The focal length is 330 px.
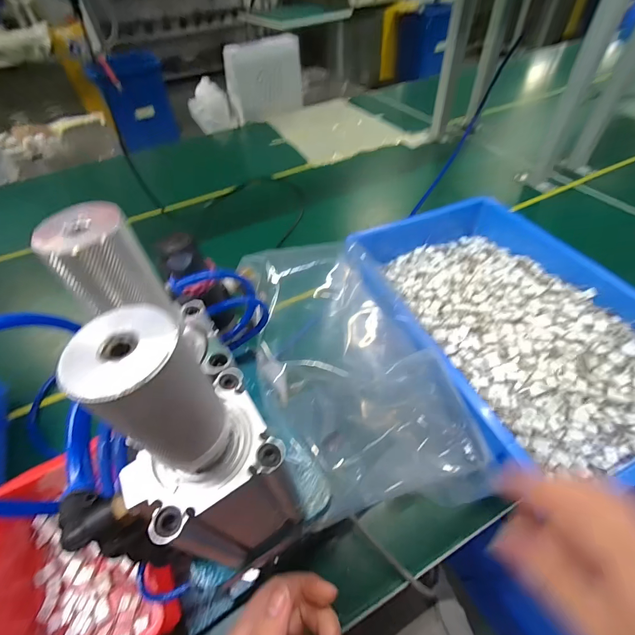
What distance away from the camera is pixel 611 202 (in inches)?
26.86

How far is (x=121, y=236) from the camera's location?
4.60 inches

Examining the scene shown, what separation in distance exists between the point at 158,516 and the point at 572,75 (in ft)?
2.967

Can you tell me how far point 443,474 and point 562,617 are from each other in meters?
0.171

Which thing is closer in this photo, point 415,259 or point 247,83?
point 415,259

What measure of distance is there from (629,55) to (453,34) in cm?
35.0

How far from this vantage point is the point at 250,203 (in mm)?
728

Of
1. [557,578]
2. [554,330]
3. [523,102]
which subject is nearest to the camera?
[557,578]

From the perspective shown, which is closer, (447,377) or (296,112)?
(447,377)

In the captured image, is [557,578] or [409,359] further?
[409,359]

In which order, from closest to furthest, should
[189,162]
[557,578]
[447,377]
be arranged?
[557,578]
[447,377]
[189,162]

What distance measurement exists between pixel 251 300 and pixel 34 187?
117.2cm

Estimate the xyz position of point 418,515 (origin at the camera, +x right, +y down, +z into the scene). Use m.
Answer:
(0.107, 0.210, 0.351)

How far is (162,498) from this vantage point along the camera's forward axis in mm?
123

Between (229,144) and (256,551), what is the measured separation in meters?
1.401

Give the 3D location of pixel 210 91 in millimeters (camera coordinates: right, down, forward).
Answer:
(-371, -785, 1150)

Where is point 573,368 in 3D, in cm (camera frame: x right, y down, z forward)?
(31.3, 6.2, 40.4)

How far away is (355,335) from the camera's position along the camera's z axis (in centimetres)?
37.4

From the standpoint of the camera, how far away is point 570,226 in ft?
2.393

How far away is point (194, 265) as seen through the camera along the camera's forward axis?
0.249 metres

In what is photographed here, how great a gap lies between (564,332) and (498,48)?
831mm

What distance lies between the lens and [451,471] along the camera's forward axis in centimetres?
35.1

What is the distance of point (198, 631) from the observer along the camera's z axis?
293mm
